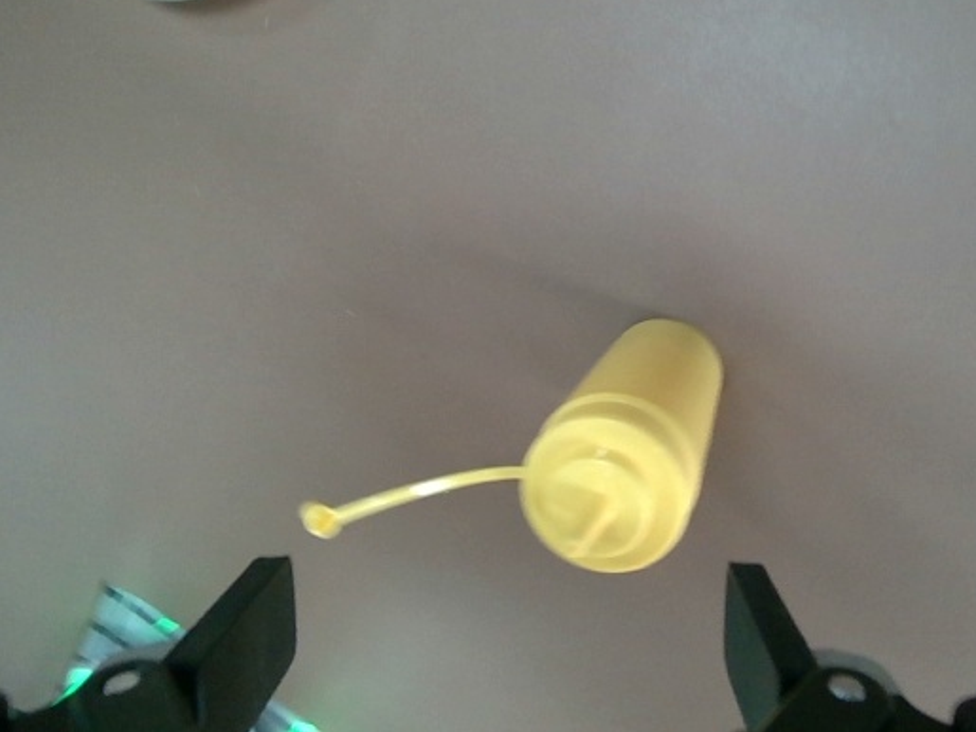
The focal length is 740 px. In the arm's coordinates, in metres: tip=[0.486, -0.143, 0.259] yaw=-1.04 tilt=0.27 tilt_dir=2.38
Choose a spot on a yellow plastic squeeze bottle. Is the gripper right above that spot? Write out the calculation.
Yellow plastic squeeze bottle: pixel (609, 476)
Going straight down, the gripper lands at: (602, 430)
Offset right in the image ≈ 0.003 m
Offset up in the image ≈ -0.015 m
Image right, in the arm's axes = (cos(yaw), sin(yaw)) = (cos(-1.04), sin(-1.04)) = (0.506, -0.862)
Image up, in the arm's axes = (-sin(yaw), cos(yaw)) = (0.862, 0.506)
Move = offset right * image right + offset up * image up = 0.003 * (0.506, -0.862) + (-0.015) * (0.862, 0.506) = (-0.011, -0.010) m
Target = tip + move = (0.486, -0.143) + (-0.011, -0.010) = (0.475, -0.153) m
Length of the move = sqrt((-0.011)^2 + (-0.010)^2) = 0.015 m
Lined up (within 0.02 m)? 0.015 < 0.02, so yes
